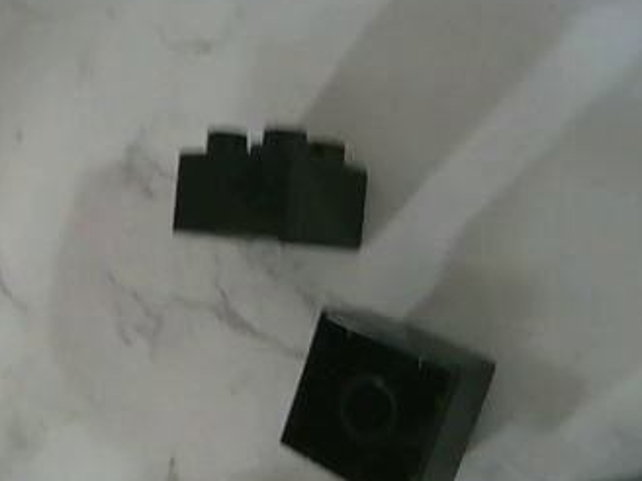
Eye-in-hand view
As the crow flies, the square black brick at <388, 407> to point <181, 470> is 8.1 cm.
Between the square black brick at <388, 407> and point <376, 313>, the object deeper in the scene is point <376, 313>.
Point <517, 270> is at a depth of 16.3 cm.
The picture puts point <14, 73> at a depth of 26.1 cm.
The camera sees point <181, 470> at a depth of 20.6 cm.
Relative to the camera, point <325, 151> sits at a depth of 17.5 cm.
